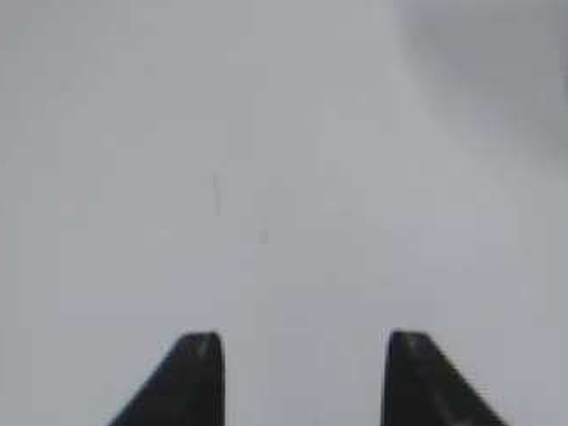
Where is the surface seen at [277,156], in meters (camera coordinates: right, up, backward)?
(-0.004, 0.033, -0.501)

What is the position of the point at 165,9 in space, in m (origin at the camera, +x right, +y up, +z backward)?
(-0.085, 0.146, -0.603)

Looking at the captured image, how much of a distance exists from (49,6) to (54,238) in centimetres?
22.1

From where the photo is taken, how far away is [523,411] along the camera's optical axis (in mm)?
392

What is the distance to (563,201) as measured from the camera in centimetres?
47.2

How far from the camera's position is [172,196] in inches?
19.04

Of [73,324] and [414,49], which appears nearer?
[73,324]

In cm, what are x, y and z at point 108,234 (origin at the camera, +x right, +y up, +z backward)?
(-9.6, -1.2, -46.7)

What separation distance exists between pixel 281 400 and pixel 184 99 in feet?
0.72

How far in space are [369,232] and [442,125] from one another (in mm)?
97

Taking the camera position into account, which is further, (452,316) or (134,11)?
(134,11)

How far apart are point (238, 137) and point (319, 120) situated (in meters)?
0.05

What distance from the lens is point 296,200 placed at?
47.8 centimetres

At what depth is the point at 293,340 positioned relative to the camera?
0.42 m

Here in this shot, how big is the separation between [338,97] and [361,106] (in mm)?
16

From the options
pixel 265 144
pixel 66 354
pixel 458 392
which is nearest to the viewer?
pixel 458 392

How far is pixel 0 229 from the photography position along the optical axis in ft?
1.55

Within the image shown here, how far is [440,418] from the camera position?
0.305 ft

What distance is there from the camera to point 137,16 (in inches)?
23.53

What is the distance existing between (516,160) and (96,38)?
0.29 meters

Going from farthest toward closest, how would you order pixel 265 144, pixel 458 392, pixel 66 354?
pixel 265 144, pixel 66 354, pixel 458 392

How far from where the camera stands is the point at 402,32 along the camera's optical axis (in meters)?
0.58
